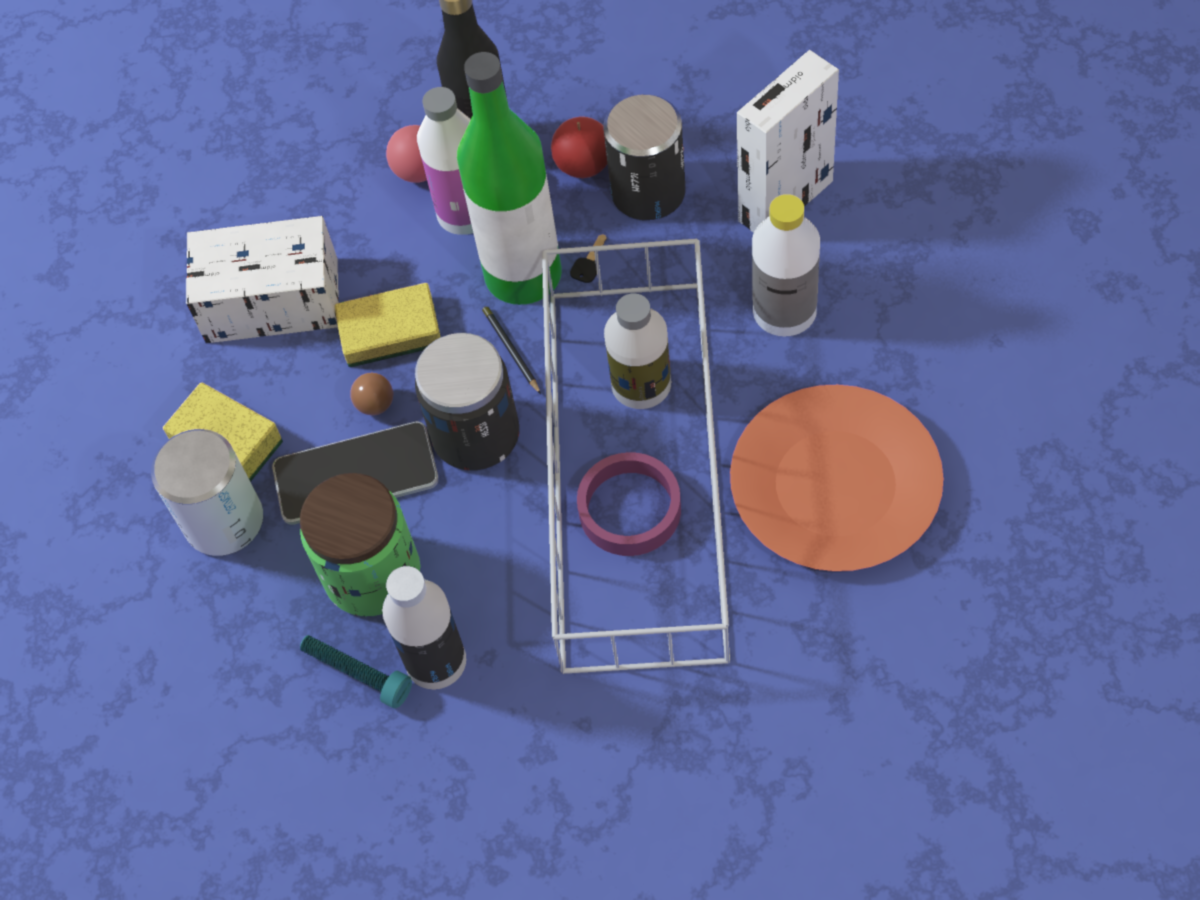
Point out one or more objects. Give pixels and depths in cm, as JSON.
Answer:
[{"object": "bottle", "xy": [423, 629], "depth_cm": 149.0}, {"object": "box", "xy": [787, 138], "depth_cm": 168.6}]

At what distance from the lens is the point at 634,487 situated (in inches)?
65.80

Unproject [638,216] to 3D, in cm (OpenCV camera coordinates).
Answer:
(3.8, -22.9, 180.6)

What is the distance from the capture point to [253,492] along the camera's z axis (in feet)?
5.421

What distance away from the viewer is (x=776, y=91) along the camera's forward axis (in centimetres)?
166.9

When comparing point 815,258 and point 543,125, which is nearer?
point 815,258

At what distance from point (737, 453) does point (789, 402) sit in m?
0.072

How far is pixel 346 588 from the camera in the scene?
5.164ft

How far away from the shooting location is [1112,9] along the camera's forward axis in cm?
190.0

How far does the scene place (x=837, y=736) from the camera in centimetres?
154.2

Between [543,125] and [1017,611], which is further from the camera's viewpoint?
[543,125]

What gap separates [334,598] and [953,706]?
539mm

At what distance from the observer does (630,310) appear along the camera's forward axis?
161.3 centimetres

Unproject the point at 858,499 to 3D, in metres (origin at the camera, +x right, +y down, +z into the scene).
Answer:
(0.230, 0.044, 1.644)

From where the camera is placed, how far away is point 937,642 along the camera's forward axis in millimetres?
1576

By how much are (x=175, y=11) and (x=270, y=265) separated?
1.402 feet

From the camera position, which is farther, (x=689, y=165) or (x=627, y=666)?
(x=689, y=165)

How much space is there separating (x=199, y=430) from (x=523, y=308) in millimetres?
344
